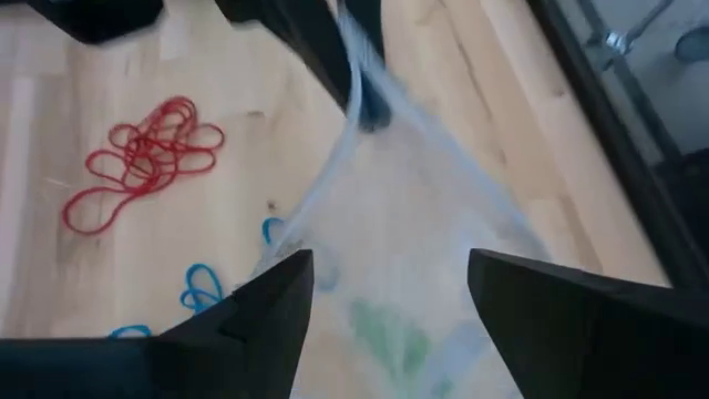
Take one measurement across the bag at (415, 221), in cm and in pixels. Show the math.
True span: about 21.1 cm
Opposite edges: (302, 200), (541, 246)
Span in the image = sqrt((541 - 302)^2 + (246 - 200)^2) = 243 px
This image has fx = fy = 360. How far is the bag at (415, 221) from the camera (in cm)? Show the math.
Distance = focal length * true span / span in the image = 360 * 21.1 / 243 = 31.3 cm
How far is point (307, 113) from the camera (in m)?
0.341
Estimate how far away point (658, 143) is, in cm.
122.4
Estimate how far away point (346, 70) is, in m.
0.095
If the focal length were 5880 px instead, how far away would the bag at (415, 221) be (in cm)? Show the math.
Distance = focal length * true span / span in the image = 5880 * 21.1 / 243 = 510.6 cm
